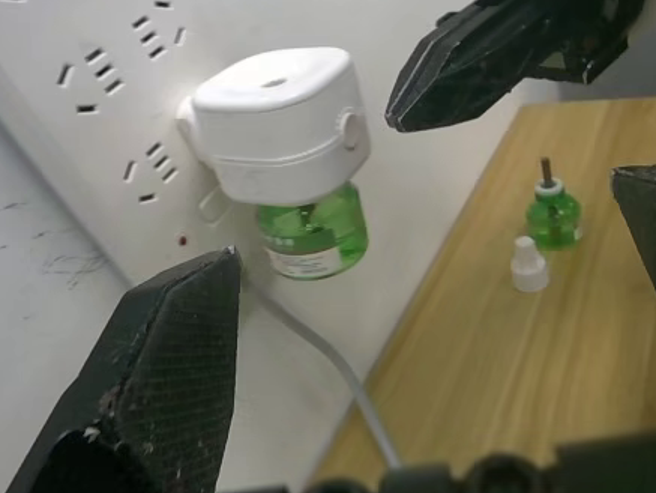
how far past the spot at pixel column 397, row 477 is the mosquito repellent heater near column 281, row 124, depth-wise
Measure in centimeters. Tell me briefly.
About 13.6 cm further away.
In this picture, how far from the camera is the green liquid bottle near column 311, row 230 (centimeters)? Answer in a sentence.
I'd estimate 22.6 cm.
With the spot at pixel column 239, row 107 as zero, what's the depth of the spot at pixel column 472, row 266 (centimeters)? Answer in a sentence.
The spot at pixel column 472, row 266 is farther by 28.3 cm.
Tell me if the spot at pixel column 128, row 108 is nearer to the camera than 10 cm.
No
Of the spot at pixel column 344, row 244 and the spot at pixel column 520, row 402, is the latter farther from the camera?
Yes
